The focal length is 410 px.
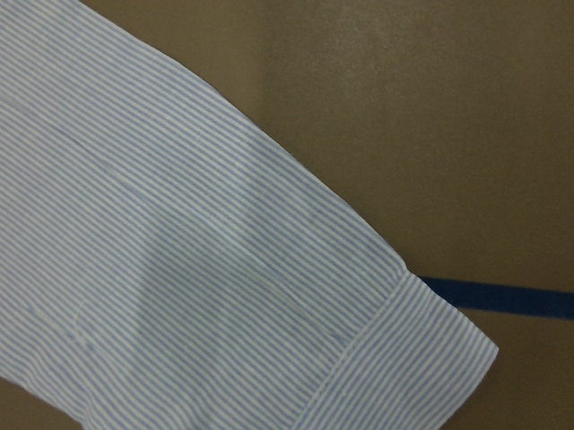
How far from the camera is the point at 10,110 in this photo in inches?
7.02

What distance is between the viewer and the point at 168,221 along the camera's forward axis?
0.17 metres

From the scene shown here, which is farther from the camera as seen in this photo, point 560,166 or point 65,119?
point 65,119

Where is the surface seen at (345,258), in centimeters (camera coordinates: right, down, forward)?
(2.2, 1.7, 16.0)

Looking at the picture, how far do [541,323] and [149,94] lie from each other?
176 millimetres

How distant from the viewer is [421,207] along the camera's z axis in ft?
0.52

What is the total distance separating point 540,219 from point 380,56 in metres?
0.09

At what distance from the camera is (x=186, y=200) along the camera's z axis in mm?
168

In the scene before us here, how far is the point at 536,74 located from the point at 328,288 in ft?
0.37

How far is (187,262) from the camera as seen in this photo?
0.548 feet

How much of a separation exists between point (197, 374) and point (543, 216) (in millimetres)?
145

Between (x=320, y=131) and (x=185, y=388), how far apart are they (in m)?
0.12

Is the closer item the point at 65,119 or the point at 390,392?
the point at 390,392

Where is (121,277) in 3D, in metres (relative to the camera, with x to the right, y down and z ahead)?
(-0.068, 0.026, 0.170)

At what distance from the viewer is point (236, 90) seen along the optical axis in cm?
16.9

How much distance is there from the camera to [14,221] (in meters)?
0.18

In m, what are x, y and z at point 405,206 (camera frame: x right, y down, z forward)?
(0.045, -0.003, 0.159)

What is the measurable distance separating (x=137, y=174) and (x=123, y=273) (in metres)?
0.04

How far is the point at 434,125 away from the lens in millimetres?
159

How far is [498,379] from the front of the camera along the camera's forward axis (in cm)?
15.3
